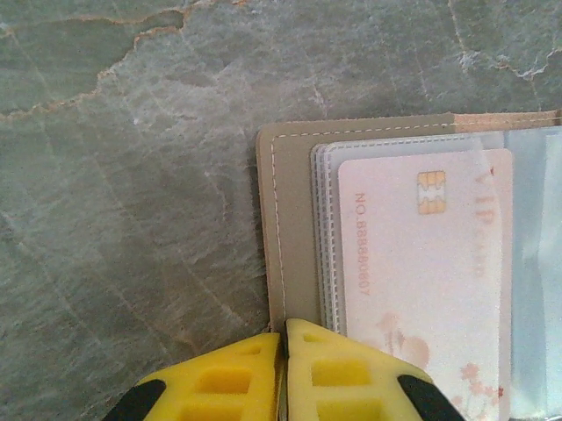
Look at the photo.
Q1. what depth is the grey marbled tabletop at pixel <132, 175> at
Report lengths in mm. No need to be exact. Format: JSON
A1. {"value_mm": 82}

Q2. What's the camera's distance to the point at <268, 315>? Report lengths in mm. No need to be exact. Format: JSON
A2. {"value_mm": 95}

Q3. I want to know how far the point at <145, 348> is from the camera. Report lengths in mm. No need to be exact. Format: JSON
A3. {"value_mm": 87}

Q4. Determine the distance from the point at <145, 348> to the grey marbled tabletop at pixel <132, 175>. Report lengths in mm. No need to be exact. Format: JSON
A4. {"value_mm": 44}

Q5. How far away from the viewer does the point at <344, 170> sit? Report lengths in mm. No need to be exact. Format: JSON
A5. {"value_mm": 89}

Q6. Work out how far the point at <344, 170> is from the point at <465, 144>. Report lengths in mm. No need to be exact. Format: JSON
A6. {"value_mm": 37}

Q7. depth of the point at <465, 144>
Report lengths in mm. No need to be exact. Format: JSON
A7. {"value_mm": 97}

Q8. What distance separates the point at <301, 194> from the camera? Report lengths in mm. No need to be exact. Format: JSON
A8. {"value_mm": 91}

